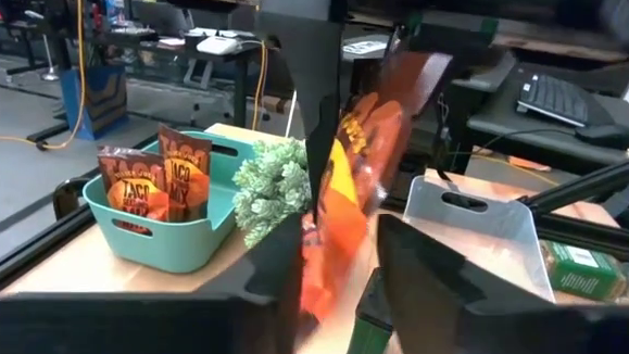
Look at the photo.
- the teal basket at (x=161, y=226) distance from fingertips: 0.264 m
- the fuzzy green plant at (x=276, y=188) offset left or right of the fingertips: 0.035 m left
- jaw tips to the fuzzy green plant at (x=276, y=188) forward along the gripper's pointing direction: 0.229 m
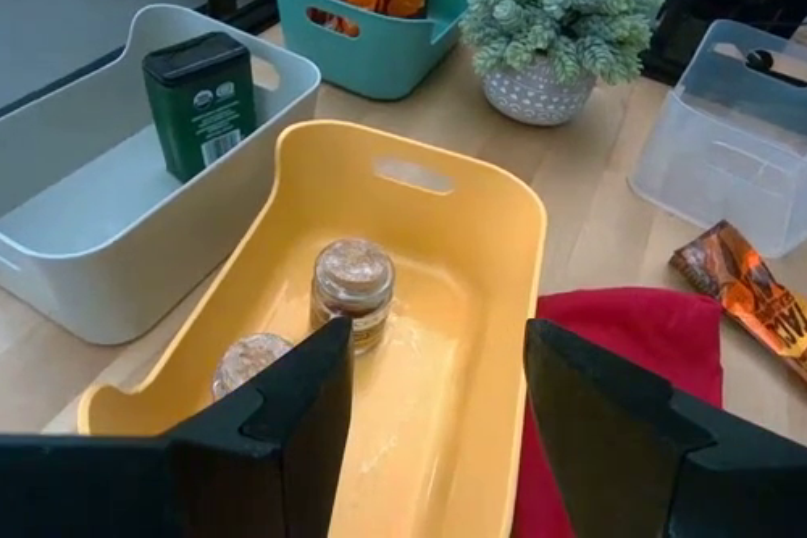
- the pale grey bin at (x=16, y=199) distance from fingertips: 0.309 m
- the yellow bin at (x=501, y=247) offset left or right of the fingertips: 0.057 m right
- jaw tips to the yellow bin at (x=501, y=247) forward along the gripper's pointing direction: 0.173 m
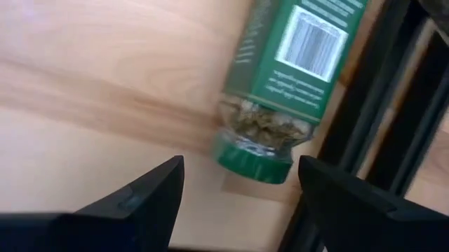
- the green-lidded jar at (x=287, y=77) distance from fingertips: 0.044 m
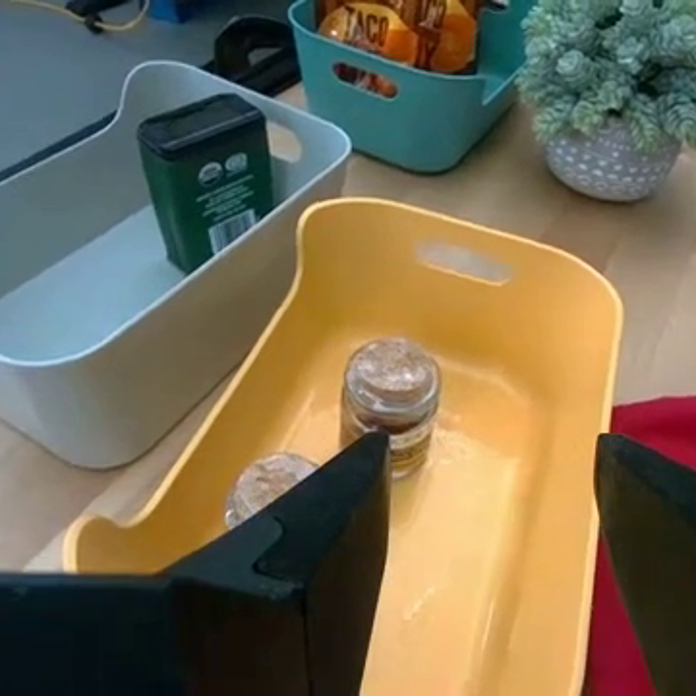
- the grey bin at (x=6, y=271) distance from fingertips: 0.309 m
